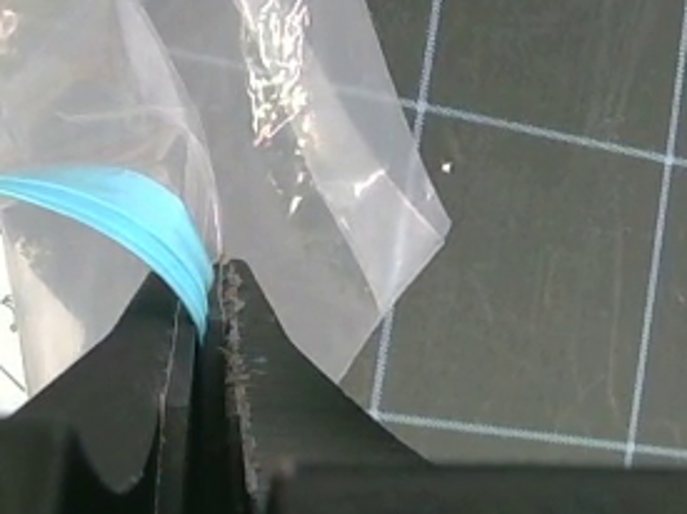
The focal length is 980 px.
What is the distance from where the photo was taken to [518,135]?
361 millimetres

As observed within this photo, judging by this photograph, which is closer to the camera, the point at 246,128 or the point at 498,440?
the point at 246,128

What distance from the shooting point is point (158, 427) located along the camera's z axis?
8.4 centimetres

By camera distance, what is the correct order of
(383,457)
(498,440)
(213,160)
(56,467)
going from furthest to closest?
(498,440), (213,160), (383,457), (56,467)

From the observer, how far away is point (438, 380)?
1.159 ft

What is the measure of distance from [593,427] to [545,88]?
12.5cm

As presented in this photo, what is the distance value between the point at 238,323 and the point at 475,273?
9.93 inches

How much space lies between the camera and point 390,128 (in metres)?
0.341

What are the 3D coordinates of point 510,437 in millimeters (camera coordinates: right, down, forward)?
(58, 63, 365)

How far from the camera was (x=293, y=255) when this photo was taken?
326 mm

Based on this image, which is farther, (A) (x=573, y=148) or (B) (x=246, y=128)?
(A) (x=573, y=148)

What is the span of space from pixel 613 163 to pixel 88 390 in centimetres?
31.5

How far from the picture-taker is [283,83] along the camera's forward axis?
0.322 m

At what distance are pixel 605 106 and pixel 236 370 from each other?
0.304 m

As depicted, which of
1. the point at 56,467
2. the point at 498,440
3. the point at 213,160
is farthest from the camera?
the point at 498,440

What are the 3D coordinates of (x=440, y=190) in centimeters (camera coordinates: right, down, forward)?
(3.3, -2.4, 35.0)

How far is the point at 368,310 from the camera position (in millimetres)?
339

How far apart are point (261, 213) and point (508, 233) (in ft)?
0.310

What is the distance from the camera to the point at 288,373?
0.324 ft

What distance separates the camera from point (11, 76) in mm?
291

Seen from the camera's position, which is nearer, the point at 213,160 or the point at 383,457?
the point at 383,457

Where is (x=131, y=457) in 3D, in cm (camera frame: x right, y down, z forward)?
(-1.6, 1.5, 7.4)

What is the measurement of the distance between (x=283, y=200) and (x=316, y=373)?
0.741 ft
